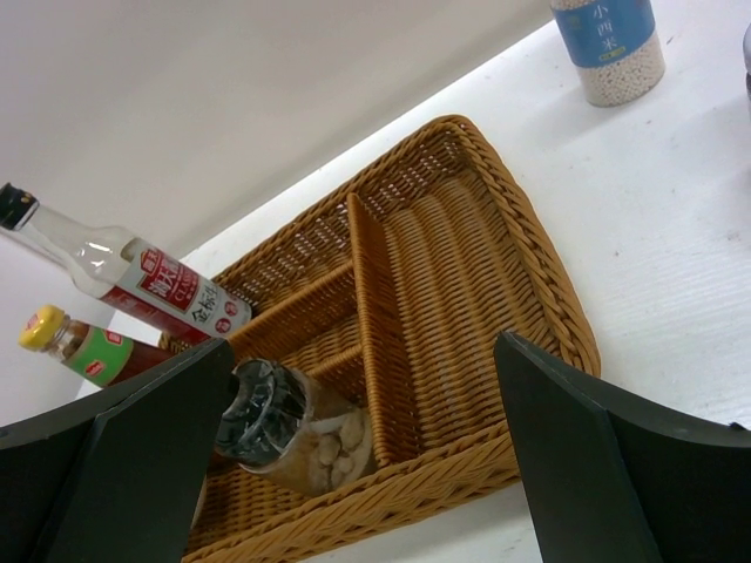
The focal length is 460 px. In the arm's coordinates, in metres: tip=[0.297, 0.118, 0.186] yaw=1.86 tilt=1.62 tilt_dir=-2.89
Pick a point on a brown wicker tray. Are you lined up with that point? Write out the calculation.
Brown wicker tray: at (384, 293)
Spot straight below the gripper: (557, 488)
Error right in the picture ~ -0.083 m
Error up in the picture ~ 0.159 m
Picture right, in the arm's axes = (cos(yaw), sin(yaw)) = (cos(1.86), sin(1.86)) = (-0.285, 0.958)
Picture up, in the arm's axes = (-sin(yaw), cos(yaw)) = (-0.958, -0.285)
Move = error right * picture right + error up * picture up = -0.083 * (-0.285, 0.958) + 0.159 * (-0.958, -0.285) = (-0.129, -0.125) m
Target = tip + move = (0.297, 0.118) + (-0.129, -0.125) = (0.168, -0.007) m
Distance to move = sqrt((-0.129)**2 + (-0.125)**2) = 0.180 m
Lined up (within 0.02 m)? 0.180 >= 0.02, so no
